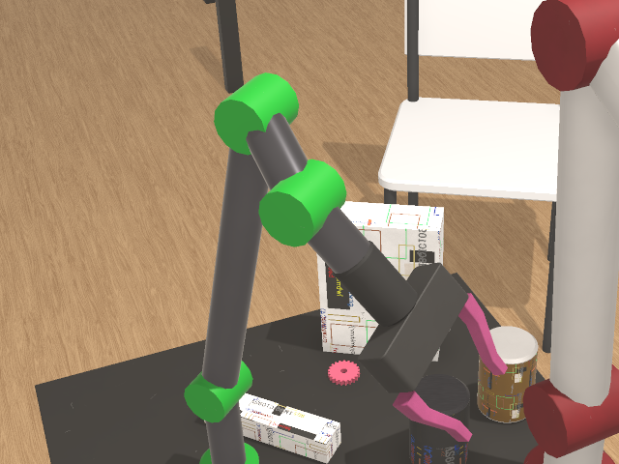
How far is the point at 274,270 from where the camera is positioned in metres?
2.872

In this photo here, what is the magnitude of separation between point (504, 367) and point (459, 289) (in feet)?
0.334

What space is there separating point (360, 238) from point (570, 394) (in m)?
0.364

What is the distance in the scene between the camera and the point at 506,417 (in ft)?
4.489

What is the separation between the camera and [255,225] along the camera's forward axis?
1056mm

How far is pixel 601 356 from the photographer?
1.128m

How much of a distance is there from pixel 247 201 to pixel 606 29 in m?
0.372

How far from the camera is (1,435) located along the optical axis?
2400 millimetres

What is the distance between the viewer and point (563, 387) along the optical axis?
1158 millimetres

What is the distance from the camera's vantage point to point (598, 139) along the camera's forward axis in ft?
3.271

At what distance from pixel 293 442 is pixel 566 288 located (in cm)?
43.6

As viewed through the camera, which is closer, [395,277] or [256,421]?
[395,277]

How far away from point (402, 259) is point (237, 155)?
18.05 inches

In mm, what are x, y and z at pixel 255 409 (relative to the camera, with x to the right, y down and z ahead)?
(-70, 232, 1376)

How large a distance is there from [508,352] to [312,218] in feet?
1.695

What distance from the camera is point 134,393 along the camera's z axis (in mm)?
1469

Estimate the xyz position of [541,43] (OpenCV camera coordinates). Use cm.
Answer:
(21.8, -17.7, 98.7)

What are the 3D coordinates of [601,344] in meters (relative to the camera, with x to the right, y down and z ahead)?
(0.312, 0.121, 1.120)

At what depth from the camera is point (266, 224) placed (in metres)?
0.937
